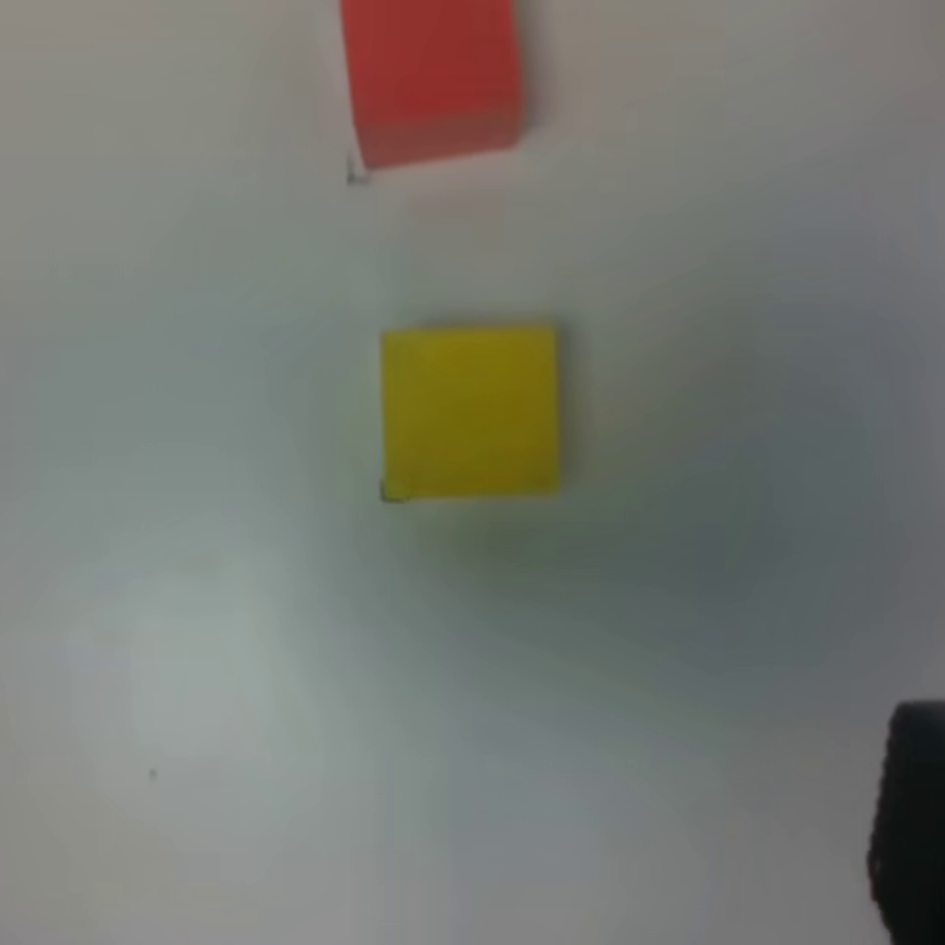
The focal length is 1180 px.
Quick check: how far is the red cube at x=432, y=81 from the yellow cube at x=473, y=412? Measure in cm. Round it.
8 cm

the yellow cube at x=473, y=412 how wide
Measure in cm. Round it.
4 cm

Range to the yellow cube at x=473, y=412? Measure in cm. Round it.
27 cm

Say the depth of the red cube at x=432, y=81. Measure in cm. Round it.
28 cm

